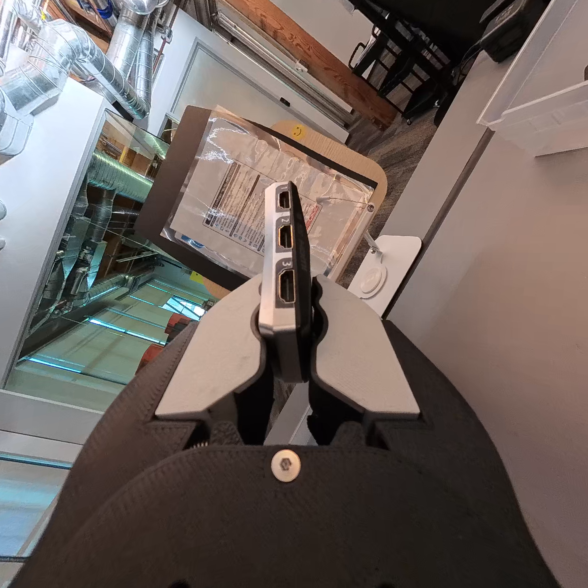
[request] From where this photo was taken, how far away is pixel (x=286, y=388)?
[reply] 93.6 inches
[request] What's the difference between how far pixel (x=485, y=187) is and how far pixel (x=581, y=539) is from the camera?
[reply] 8.2 inches
[request] How far away from the viewer does pixel (x=200, y=330) sit?
[reply] 3.5 inches
[request] At what distance from the camera does pixel (x=454, y=157) appear?
[reply] 19.3 inches
